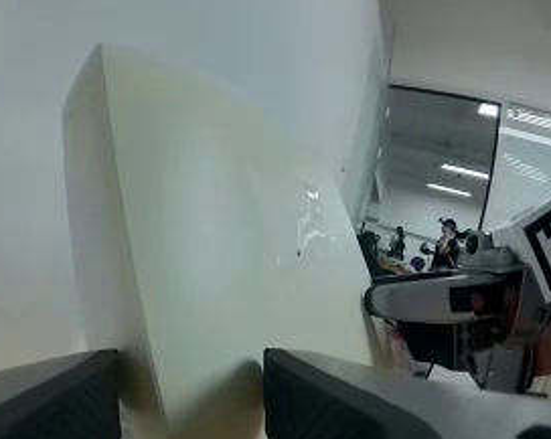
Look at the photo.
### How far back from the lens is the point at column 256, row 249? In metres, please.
Around 0.135m

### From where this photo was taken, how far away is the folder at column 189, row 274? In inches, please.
Around 4.2in

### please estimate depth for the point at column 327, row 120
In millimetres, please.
Around 1157mm

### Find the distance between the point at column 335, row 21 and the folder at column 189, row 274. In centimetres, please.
Around 117.5cm

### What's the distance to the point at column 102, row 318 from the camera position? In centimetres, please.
Around 9.8cm

